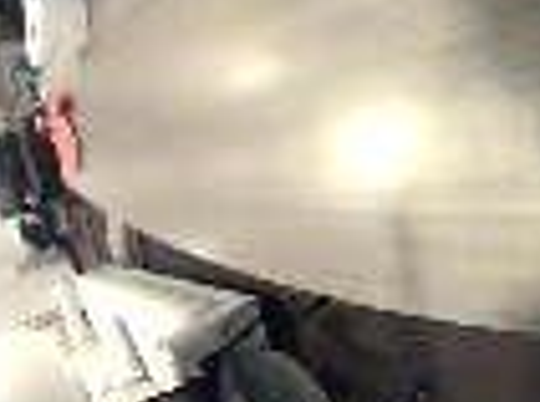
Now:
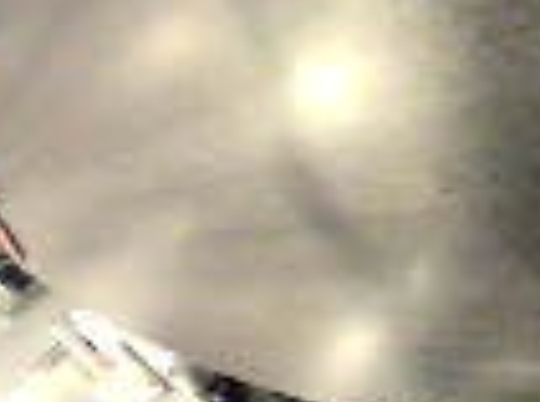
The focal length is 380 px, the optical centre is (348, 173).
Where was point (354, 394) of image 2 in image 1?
[351, 269]
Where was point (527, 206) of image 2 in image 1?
[505, 38]
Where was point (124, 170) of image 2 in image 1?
[242, 41]
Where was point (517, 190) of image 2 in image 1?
[499, 27]
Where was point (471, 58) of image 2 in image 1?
out of view
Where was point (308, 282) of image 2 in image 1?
[351, 123]
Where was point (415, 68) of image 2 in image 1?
out of view
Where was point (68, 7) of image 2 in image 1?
out of view
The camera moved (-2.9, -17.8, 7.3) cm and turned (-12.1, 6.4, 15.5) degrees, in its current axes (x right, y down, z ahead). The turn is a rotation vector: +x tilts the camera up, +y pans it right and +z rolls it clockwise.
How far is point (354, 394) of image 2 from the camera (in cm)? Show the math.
In image 1: (351, 269)
Lens distortion: too large to triangulate
Depth by eye: about 30.8 cm
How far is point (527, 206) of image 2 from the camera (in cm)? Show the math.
In image 1: (505, 38)
Lens distortion: too large to triangulate
Depth by eye: about 15.1 cm
